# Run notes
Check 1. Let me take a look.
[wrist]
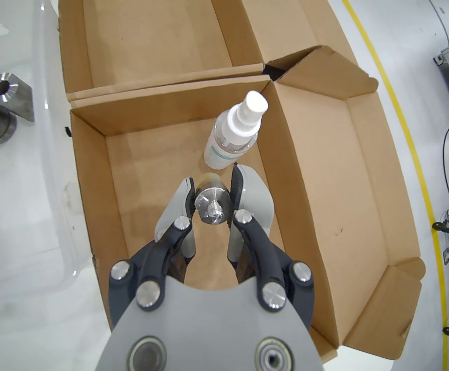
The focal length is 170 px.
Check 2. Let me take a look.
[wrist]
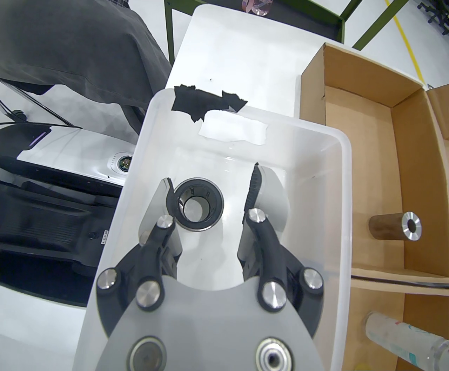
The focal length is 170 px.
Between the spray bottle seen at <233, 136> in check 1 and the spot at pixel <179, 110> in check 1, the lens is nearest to the spray bottle seen at <233, 136> in check 1.
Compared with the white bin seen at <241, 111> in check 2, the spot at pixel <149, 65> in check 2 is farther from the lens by 7 inches.
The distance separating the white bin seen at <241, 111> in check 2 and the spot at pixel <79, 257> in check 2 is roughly 24 inches.
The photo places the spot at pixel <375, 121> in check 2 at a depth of 12 inches.
